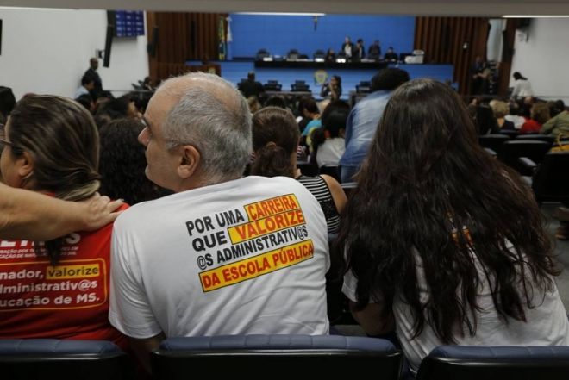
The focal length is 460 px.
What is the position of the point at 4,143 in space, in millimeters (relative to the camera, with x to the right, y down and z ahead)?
(-745, -124, 1221)

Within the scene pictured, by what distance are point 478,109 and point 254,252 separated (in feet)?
16.8

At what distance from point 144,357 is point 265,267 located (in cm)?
38

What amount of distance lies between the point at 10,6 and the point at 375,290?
6.28 feet

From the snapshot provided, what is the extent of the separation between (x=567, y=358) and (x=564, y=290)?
7.98ft

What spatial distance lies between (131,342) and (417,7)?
1.77m

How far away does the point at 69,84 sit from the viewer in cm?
750

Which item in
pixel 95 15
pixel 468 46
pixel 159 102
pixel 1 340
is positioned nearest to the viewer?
pixel 1 340

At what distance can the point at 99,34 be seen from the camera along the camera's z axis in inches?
342

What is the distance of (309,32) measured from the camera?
14.6m

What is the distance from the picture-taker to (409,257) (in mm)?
1126

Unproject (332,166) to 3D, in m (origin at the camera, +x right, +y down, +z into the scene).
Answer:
(0.37, -0.18, 3.58)

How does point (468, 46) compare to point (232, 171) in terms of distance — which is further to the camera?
point (468, 46)

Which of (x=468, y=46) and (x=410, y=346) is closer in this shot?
(x=410, y=346)

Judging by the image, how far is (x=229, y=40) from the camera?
1428 centimetres

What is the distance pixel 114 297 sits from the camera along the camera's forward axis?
3.49 feet

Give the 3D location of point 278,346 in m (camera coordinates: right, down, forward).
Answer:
(-0.01, 0.30, 0.88)

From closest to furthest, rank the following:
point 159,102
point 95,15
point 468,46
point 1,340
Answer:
1. point 1,340
2. point 159,102
3. point 95,15
4. point 468,46

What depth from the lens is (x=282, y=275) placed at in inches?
43.1

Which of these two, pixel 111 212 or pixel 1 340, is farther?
pixel 111 212

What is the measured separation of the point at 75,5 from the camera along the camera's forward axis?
6.45ft

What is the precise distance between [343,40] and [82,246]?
14.6 metres

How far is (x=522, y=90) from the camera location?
10.9 m
